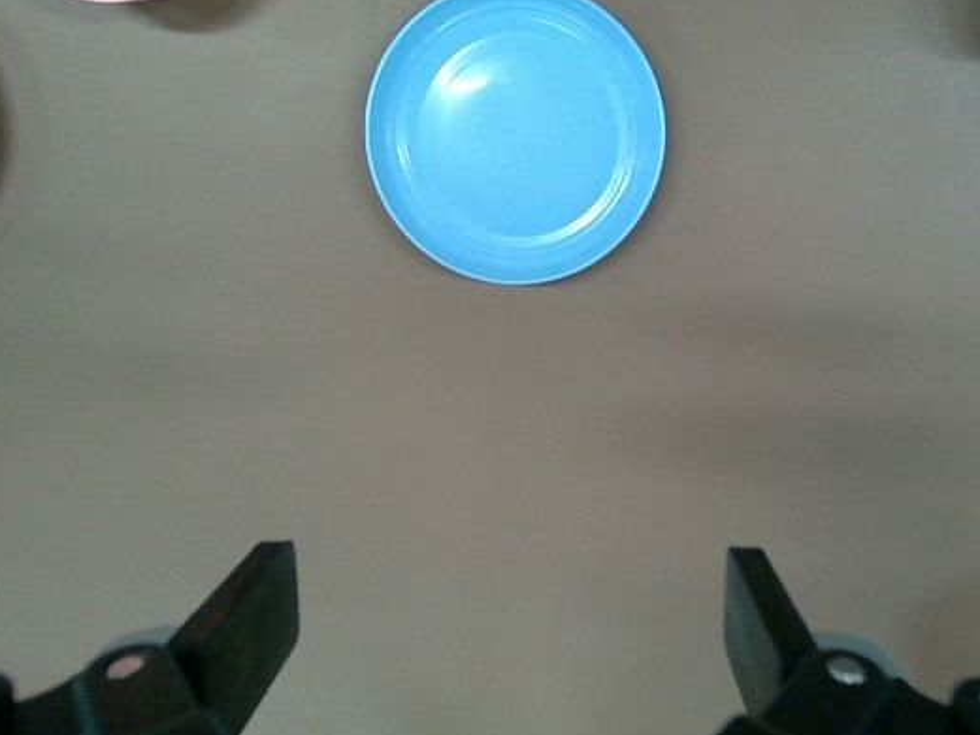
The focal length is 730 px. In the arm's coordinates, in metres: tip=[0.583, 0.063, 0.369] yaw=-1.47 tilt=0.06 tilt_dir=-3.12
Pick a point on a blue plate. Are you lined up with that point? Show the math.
Blue plate: pixel (517, 121)
Going straight down, the gripper lands at: (548, 289)
Gap right in the picture ≈ -0.019 m
Gap up in the picture ≈ 0.119 m
Picture right, in the arm's axes = (cos(yaw), sin(yaw)) = (cos(-1.47), sin(-1.47)) = (0.101, -0.995)
Picture up, in the arm's axes = (-sin(yaw), cos(yaw)) = (0.995, 0.101)
Move = gap right × picture right + gap up × picture up = -0.019 × (0.101, -0.995) + 0.119 × (0.995, 0.101) = (0.116, 0.031) m
Goal = tip + move = (0.583, 0.063) + (0.116, 0.031) = (0.699, 0.094) m
Distance to move = √(0.116² + 0.031²) = 0.120 m
Lined up (within 0.02 m)? 0.120 ≥ 0.02, so no
